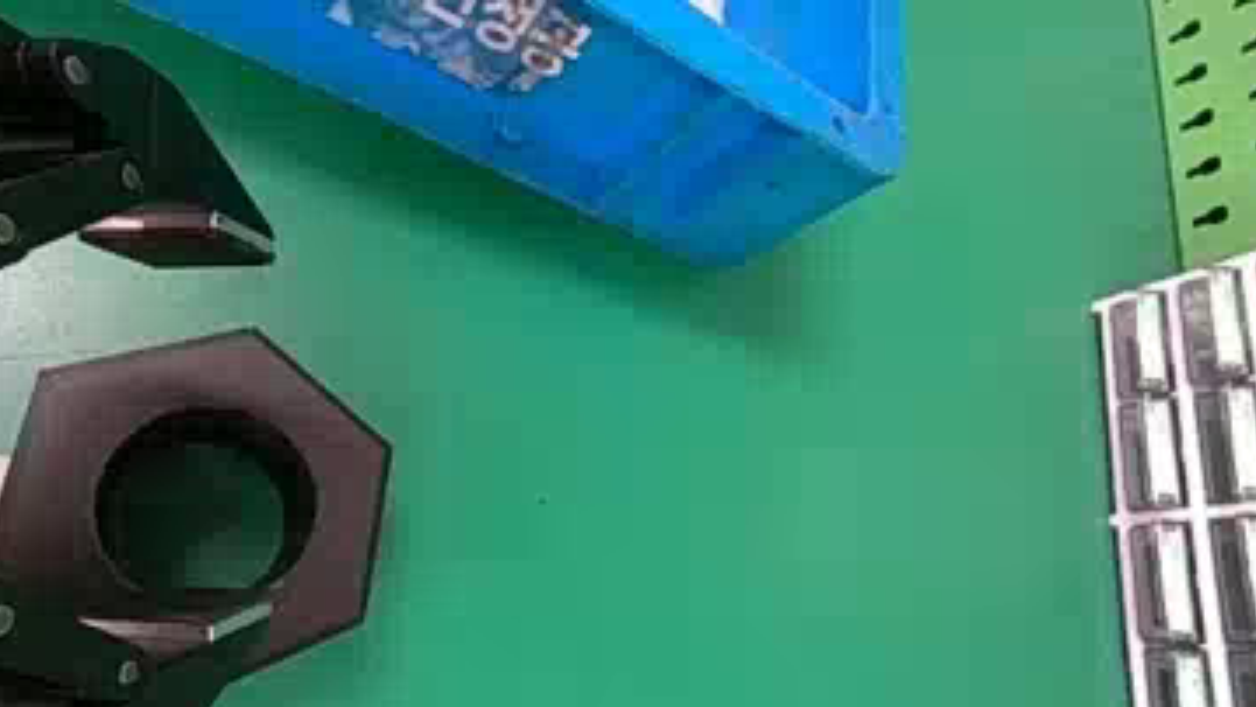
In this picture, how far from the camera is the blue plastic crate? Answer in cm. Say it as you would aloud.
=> twenty-seven centimetres
